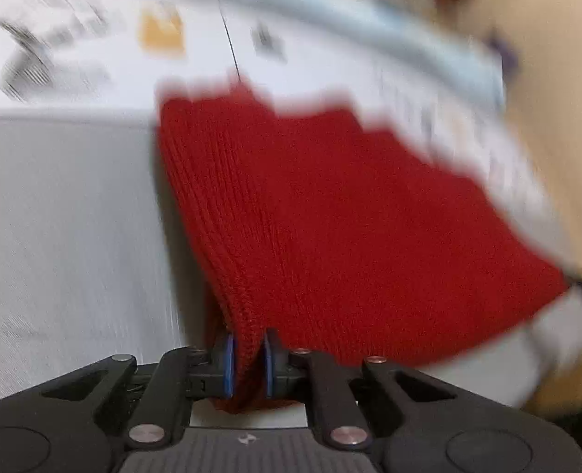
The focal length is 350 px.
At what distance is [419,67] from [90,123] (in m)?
0.81

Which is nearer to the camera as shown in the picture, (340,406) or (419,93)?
(340,406)

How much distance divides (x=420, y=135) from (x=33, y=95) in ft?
1.82

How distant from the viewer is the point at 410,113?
0.57 meters

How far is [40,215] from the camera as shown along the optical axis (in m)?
0.20

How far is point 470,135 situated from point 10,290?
848 mm

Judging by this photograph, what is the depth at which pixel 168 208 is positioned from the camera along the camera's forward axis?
9.82 inches

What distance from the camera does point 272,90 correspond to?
39.5cm

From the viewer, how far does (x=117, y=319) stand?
192 mm

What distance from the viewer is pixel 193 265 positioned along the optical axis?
0.24 metres

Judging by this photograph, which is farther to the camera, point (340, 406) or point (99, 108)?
point (99, 108)

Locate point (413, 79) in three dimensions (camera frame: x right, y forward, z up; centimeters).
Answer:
(28.6, 69.3, 35.6)

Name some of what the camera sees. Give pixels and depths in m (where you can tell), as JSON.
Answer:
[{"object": "red knitted garment", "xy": [329, 218]}, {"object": "white printed sheet", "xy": [75, 62], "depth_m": 0.274}]

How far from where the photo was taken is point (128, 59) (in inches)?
12.19

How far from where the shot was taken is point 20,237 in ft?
0.59

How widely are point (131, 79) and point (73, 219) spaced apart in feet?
0.57

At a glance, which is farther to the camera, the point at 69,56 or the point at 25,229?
the point at 69,56

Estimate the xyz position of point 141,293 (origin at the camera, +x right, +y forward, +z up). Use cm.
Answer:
(-9.7, 20.8, -3.7)
